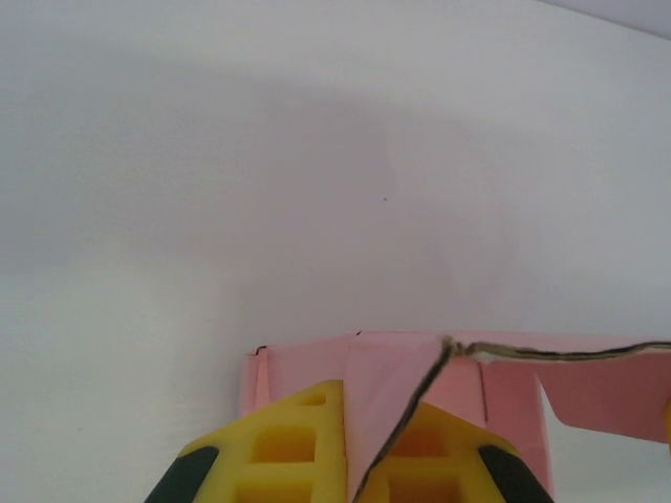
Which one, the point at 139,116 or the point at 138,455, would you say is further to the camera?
the point at 139,116

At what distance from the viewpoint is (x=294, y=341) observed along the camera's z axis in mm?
226

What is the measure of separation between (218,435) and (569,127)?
384mm

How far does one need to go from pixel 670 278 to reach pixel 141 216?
0.402 meters

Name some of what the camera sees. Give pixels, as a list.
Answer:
- pink paper box (507, 389)

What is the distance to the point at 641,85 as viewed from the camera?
401mm

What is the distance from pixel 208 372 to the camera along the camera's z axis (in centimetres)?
20.8

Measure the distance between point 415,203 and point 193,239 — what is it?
0.144 metres

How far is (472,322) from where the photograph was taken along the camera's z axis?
26.5cm

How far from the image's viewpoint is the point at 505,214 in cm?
29.9

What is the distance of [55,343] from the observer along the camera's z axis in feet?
0.625

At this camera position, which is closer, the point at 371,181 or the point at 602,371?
the point at 602,371

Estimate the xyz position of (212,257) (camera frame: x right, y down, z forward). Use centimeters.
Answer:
(-6.6, 0.3, 22.4)

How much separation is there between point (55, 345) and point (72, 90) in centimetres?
13.8

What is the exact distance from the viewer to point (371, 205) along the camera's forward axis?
0.871ft

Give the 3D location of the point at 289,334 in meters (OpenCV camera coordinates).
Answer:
(-0.023, 0.046, 0.226)

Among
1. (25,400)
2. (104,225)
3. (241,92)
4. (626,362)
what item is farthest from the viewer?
(241,92)

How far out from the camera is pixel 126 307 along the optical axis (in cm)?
20.4
